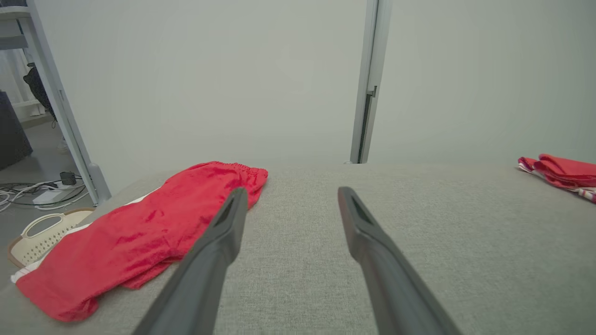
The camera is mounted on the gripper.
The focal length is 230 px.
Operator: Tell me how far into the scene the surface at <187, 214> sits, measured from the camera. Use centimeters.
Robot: 29.1
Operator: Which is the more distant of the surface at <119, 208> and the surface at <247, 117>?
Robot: surface at <247, 117>
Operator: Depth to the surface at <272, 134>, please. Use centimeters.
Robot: 79.8
